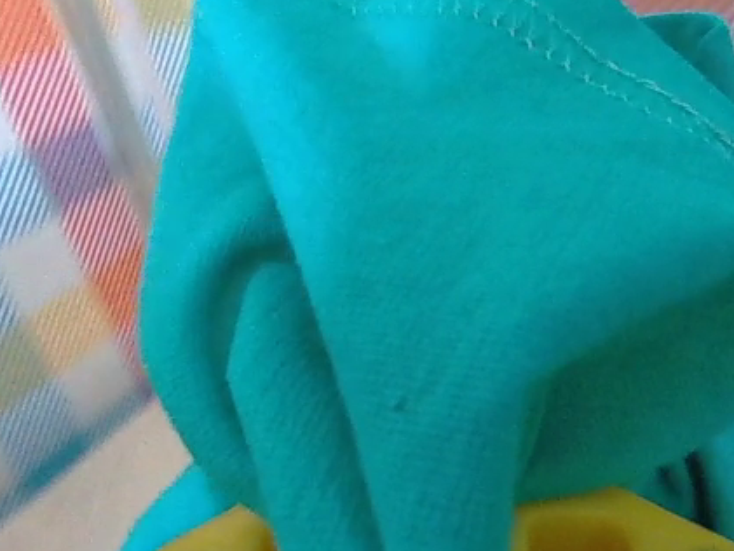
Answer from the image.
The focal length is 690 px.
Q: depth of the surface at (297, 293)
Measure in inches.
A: Estimated at 2.5 in.
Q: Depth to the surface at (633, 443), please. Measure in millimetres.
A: Approximately 72 mm.
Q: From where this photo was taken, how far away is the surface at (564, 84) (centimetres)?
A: I'd estimate 6.9 cm.
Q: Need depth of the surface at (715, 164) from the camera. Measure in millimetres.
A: I'd say 66 mm.
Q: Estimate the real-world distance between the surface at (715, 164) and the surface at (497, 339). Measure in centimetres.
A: About 3.1 cm, straight-line.
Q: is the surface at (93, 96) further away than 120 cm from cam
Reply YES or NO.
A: NO
